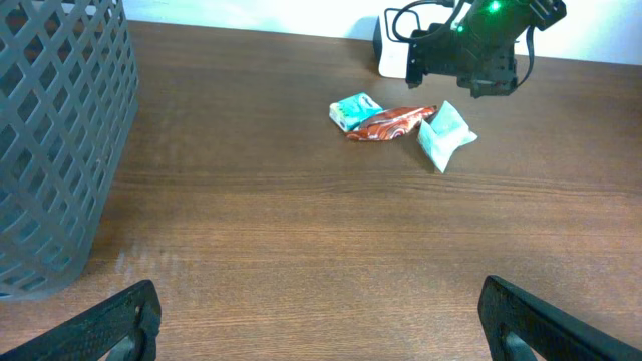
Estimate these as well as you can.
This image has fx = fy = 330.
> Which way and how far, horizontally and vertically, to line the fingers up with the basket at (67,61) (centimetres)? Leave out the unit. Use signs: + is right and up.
(-21.8, 4.3)
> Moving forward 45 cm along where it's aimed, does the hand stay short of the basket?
no
